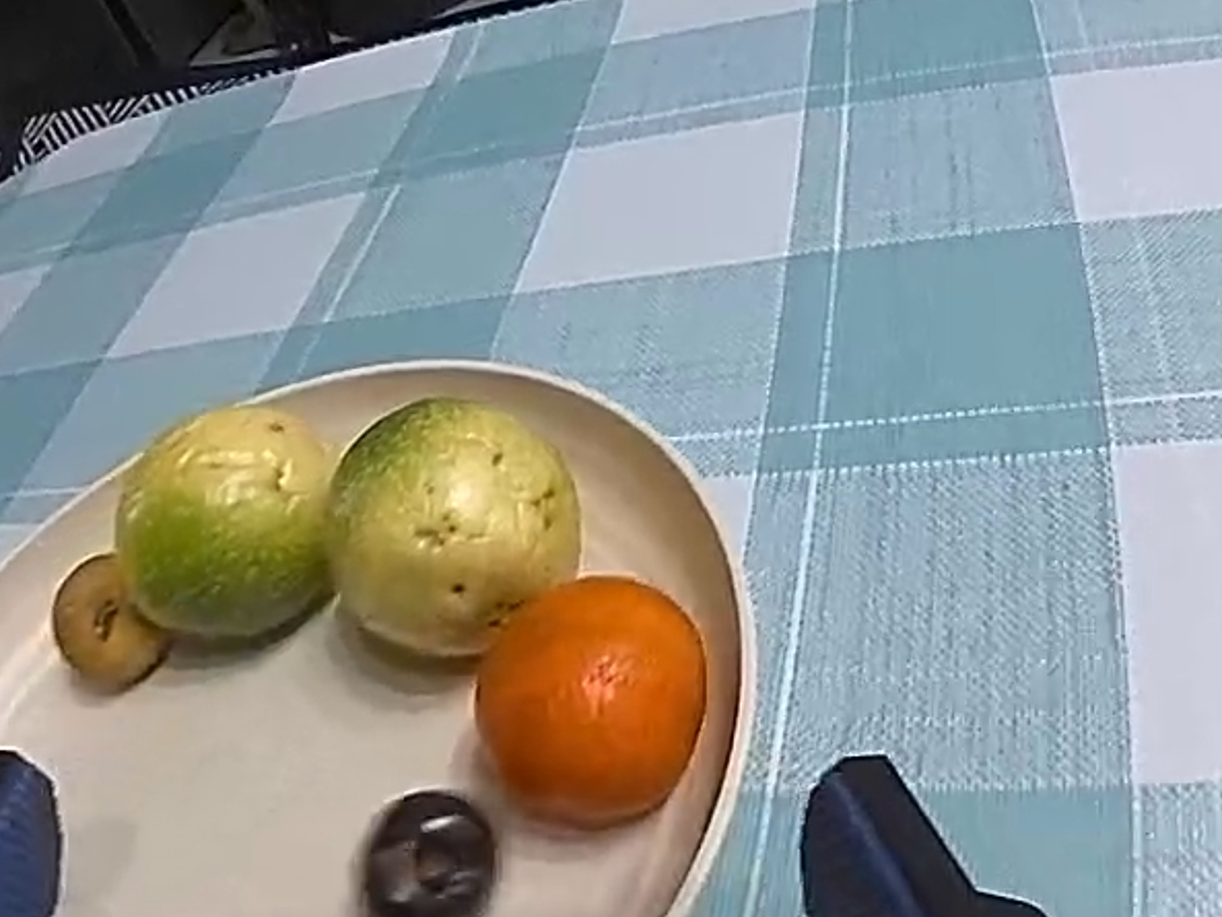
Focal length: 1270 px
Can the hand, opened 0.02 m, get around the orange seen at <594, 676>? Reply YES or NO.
NO.

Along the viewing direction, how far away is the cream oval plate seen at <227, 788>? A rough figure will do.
About 0.25 m.

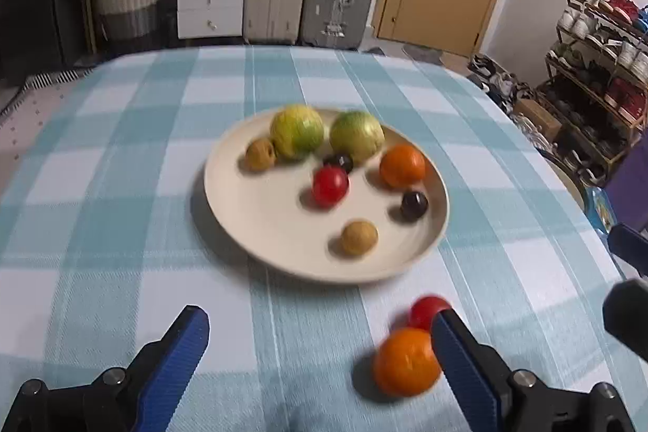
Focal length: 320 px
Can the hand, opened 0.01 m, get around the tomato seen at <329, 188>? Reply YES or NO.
NO.

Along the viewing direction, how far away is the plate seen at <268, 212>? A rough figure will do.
About 0.25 m.

